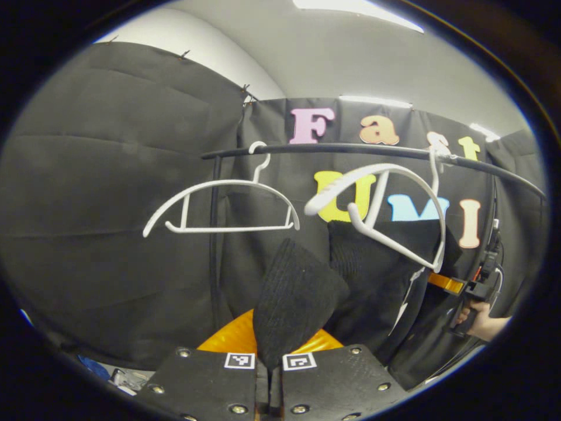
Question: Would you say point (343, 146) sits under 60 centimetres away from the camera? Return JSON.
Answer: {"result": true}

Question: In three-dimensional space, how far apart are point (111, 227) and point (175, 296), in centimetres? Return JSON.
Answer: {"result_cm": 48.0}

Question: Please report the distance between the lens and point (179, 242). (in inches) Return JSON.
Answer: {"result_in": 30.5}

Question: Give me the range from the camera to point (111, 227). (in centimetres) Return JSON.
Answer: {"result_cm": 48.3}

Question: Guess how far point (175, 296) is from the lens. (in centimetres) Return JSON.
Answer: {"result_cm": 70.9}

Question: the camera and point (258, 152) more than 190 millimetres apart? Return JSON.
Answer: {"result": true}

